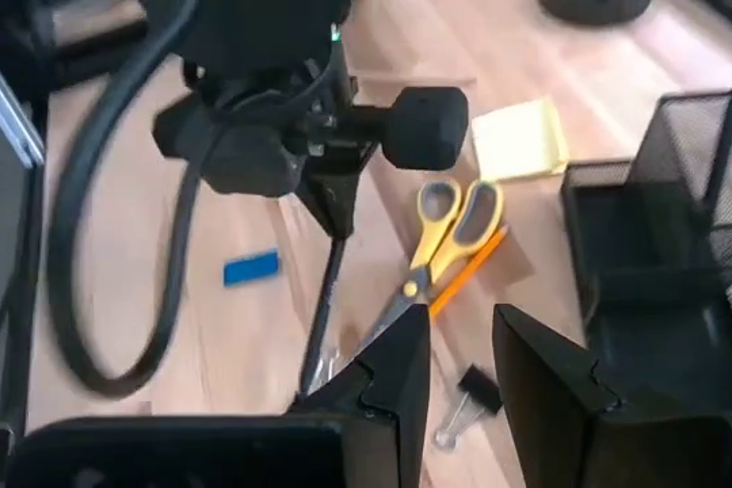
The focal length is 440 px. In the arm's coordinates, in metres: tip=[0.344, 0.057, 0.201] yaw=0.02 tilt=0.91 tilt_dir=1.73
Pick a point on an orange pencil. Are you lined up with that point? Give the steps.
Orange pencil: pixel (476, 262)
Going straight down, the gripper lands at: (495, 434)
Gap right in the image: about -0.006 m
Gap up in the image: about 0.124 m
Image right, in the arm's axes = (cos(yaw), sin(yaw)) = (cos(0.02), sin(0.02)) = (1.000, 0.020)
Image up, in the arm's axes = (-sin(yaw), cos(yaw)) = (-0.020, 1.000)
Move = gap right * image right + gap up * image up = -0.006 * (1.000, 0.020) + 0.124 * (-0.020, 1.000) = (-0.008, 0.124) m
New position = tip + move = (0.344, 0.057) + (-0.008, 0.124) = (0.336, 0.181) m
Distance to move = sqrt((-0.008)^2 + 0.124^2) = 0.124 m
Lined up (within 0.02 m)? 0.124 >= 0.02, so no
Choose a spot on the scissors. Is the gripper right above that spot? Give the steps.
Scissors: pixel (466, 216)
Going straight down, the gripper lands at: (495, 434)
Gap right in the image: about -0.011 m
Gap up in the image: about 0.166 m
Image right, in the arm's axes = (cos(yaw), sin(yaw)) = (cos(0.02), sin(0.02)) = (1.000, 0.020)
Image up, in the arm's axes = (-sin(yaw), cos(yaw)) = (-0.020, 1.000)
Move = gap right * image right + gap up * image up = -0.011 * (1.000, 0.020) + 0.166 * (-0.020, 1.000) = (-0.014, 0.166) m
New position = tip + move = (0.344, 0.057) + (-0.014, 0.166) = (0.330, 0.223) m
Distance to move = sqrt((-0.014)^2 + 0.166^2) = 0.167 m
Lined up (within 0.02 m)? 0.167 >= 0.02, so no
